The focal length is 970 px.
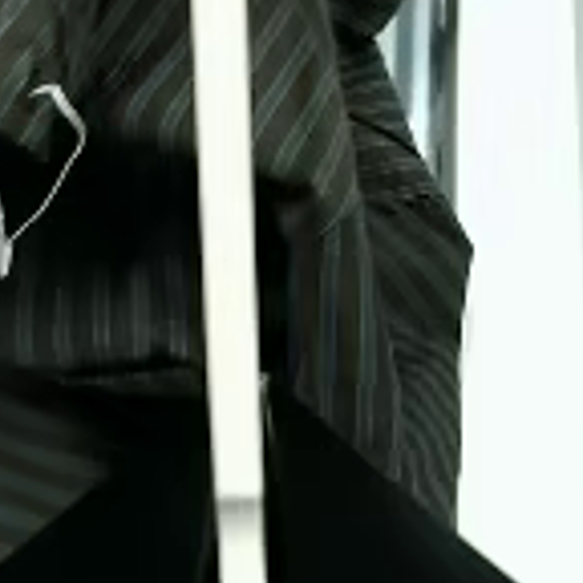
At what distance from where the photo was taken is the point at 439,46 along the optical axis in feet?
1.428

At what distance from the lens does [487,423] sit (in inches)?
15.22

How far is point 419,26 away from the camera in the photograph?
1.429 ft

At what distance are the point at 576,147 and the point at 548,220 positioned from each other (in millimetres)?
41

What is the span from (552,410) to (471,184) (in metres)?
0.099

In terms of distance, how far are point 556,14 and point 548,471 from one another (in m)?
0.215

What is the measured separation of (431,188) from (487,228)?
4.5 cm

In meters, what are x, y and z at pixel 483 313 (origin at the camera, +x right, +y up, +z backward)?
(0.078, -0.009, -0.401)

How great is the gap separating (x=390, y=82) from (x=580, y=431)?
0.159 m

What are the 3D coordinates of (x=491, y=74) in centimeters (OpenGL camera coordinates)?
(8.9, 9.7, -43.9)

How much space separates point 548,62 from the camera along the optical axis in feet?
1.481

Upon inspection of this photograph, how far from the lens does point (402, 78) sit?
0.425 meters

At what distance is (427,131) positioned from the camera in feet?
1.373

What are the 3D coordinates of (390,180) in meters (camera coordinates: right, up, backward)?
(0.038, 0.042, -0.373)

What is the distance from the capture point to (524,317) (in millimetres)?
407

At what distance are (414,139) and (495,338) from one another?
0.283ft

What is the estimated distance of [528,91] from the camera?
17.44 inches

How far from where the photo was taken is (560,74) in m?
0.451
